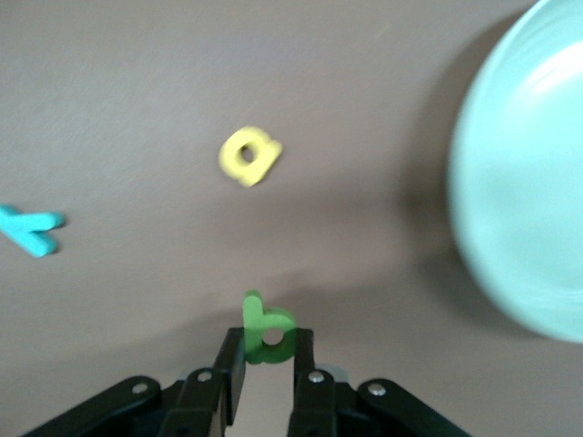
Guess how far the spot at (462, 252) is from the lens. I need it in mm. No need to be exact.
211

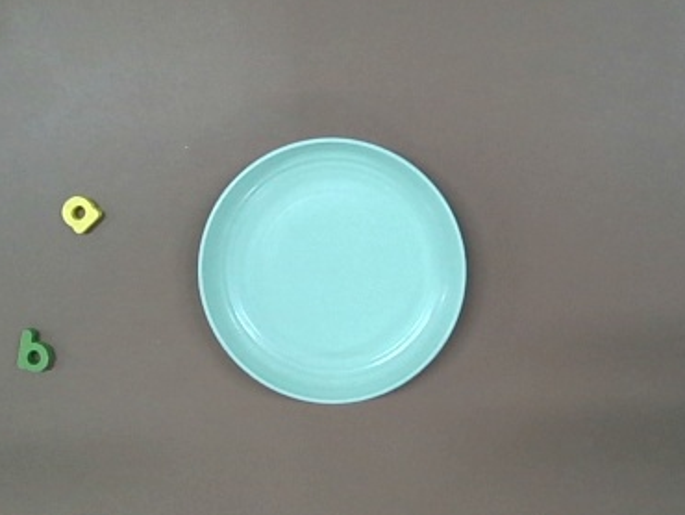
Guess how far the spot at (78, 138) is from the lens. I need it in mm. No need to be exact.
559

